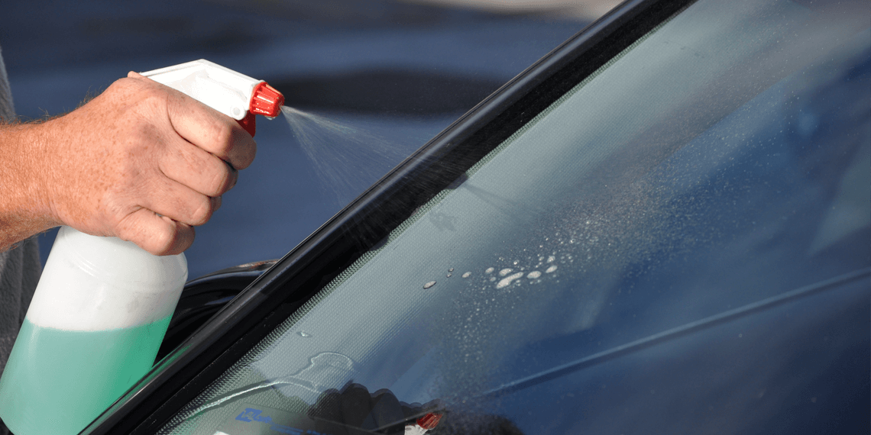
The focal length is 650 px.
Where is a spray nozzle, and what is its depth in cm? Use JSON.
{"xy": [222, 91], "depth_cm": 40.7}
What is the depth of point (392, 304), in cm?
35.7
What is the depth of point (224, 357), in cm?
36.7
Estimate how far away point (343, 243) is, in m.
0.376
